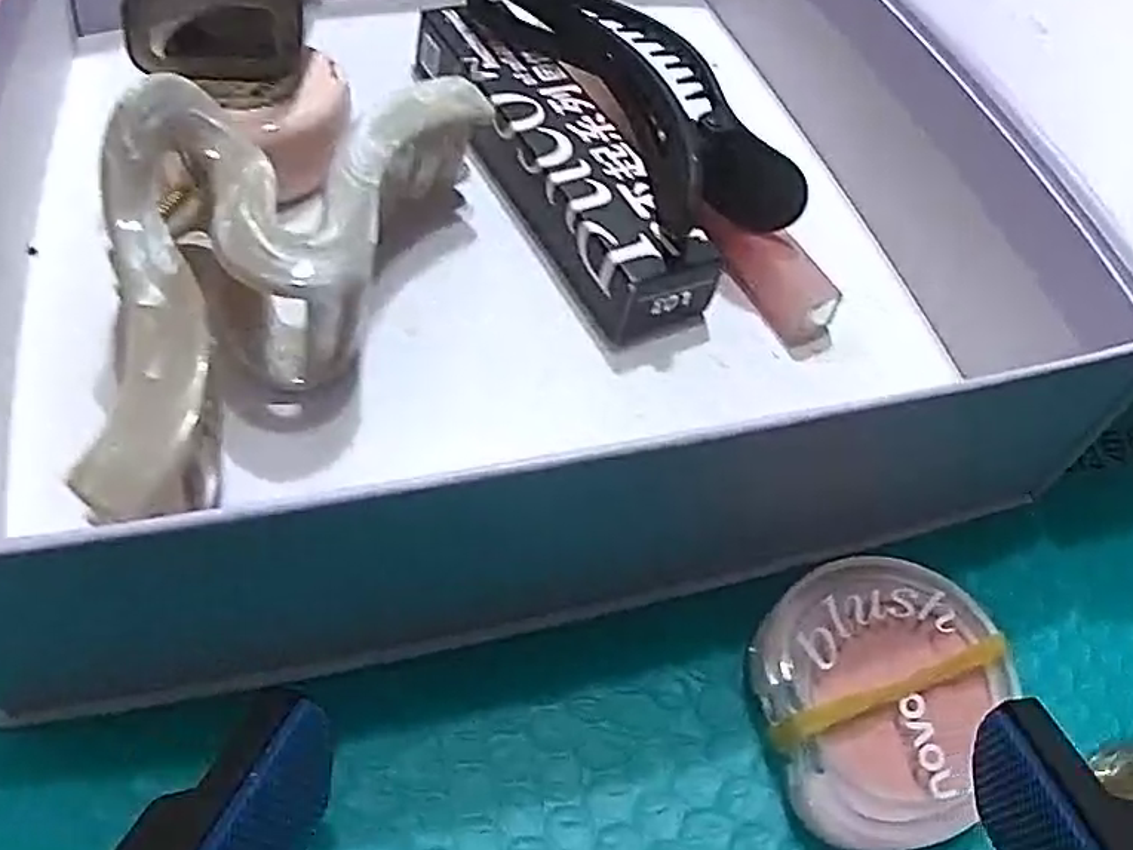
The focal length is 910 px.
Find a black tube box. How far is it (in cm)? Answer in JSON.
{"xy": [561, 205], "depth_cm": 19.7}
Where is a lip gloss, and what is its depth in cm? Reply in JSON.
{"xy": [783, 272], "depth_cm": 20.6}
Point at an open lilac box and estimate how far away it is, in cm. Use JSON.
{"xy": [501, 546], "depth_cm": 12.8}
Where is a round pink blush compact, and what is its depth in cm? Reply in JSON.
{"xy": [880, 709], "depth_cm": 15.1}
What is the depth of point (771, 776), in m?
0.153
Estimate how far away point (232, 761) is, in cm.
9.4
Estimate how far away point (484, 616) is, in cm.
14.8
